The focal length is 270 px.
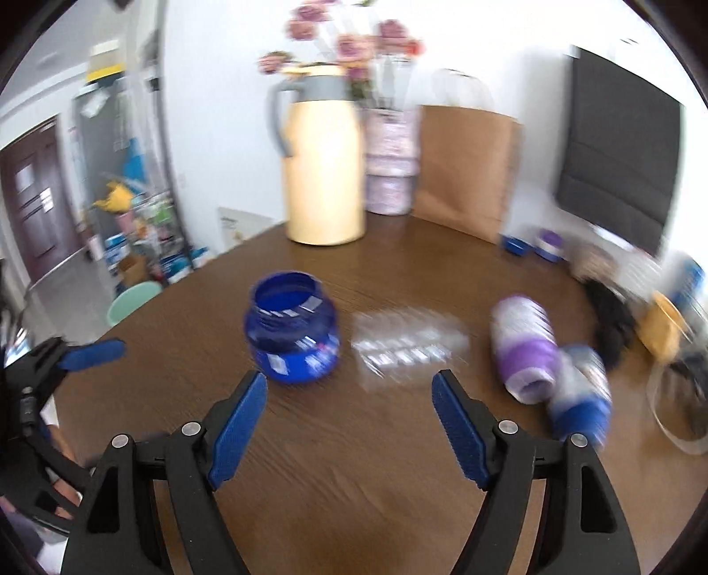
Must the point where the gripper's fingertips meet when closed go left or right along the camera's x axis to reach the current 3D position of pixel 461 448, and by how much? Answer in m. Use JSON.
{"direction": "right", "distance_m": 0.036}

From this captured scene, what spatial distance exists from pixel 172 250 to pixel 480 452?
185.2cm

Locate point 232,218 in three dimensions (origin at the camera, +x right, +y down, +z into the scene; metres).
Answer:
(-0.528, -0.363, 1.101)

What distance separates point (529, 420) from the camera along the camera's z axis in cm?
19.7

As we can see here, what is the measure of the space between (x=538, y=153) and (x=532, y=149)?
1.5cm

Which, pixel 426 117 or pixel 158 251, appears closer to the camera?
pixel 426 117

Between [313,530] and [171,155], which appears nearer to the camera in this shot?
[313,530]

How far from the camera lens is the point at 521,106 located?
1.156ft

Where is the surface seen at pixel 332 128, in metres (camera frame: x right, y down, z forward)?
(-0.026, -0.253, 0.346)

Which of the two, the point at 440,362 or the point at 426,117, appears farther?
the point at 426,117

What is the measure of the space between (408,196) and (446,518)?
0.58 meters

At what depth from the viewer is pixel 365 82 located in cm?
37.9

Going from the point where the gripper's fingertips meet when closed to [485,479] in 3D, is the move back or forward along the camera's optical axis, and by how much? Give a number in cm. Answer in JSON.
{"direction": "back", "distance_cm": 7.4}

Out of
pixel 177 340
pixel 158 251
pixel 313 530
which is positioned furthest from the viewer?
pixel 158 251

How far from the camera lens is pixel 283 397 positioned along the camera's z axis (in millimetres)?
231

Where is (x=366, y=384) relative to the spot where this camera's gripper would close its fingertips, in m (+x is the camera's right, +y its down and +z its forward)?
(0.014, 0.042, 0.114)

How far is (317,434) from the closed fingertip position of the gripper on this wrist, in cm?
10.9

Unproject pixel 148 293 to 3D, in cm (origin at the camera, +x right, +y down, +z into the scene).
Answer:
(-121.1, -3.7, 130.9)

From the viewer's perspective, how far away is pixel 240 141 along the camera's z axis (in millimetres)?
838

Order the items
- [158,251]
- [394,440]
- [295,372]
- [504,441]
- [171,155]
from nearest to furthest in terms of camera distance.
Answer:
1. [504,441]
2. [394,440]
3. [295,372]
4. [171,155]
5. [158,251]

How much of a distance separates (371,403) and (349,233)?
1.018ft

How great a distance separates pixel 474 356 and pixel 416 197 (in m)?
0.41

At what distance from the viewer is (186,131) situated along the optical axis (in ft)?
3.25

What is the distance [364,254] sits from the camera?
436 millimetres

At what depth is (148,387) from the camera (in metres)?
0.22

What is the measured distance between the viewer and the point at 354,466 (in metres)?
0.18

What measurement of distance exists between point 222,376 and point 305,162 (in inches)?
12.51
